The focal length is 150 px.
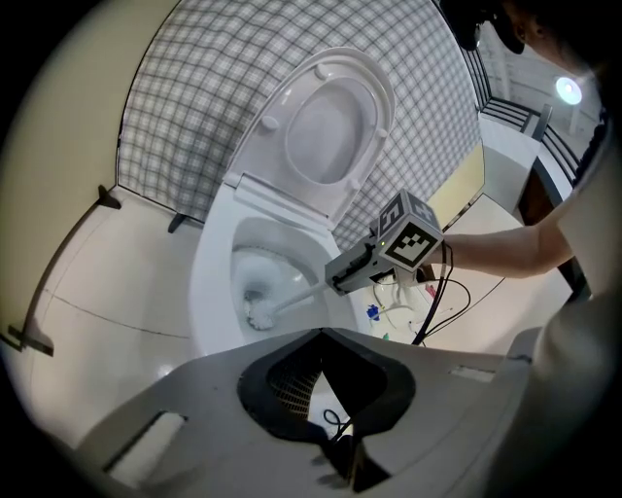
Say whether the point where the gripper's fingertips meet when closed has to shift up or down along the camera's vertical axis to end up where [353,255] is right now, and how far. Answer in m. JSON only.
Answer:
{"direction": "up", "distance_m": 0.045}

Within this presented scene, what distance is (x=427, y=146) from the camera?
66.8 centimetres

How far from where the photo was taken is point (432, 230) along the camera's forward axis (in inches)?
5.79

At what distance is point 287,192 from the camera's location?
1.316ft

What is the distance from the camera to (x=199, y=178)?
1.713 ft

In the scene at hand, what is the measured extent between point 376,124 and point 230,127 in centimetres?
52.9

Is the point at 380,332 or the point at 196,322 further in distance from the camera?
the point at 380,332

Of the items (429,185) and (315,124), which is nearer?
(315,124)

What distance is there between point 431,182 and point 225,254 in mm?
1331

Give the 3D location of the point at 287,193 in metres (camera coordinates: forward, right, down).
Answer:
(0.403, -0.076, -0.166)

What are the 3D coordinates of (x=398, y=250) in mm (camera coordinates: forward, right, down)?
(171, 108, 0)

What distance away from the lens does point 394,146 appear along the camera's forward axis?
63.8cm

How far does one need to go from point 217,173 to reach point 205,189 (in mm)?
96

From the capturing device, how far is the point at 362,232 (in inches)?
42.32

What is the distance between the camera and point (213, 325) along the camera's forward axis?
4.94 inches

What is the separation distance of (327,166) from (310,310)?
0.454 metres

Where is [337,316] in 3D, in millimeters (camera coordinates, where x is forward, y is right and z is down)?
(325, 56, 154)

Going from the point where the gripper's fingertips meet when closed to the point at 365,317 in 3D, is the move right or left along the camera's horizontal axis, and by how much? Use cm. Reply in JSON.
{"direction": "right", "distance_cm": 10.6}

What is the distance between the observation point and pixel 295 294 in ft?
1.510

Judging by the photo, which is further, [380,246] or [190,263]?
[190,263]

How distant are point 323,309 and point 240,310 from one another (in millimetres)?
249

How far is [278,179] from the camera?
370 millimetres

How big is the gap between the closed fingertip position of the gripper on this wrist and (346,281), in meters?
0.157

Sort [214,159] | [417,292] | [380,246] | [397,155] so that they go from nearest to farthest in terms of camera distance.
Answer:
[380,246] → [214,159] → [397,155] → [417,292]

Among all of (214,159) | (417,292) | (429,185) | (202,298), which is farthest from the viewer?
(417,292)

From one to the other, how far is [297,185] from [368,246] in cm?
26.8

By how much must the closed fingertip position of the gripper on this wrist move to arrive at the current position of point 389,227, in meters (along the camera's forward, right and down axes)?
(0.068, 0.090, -0.084)
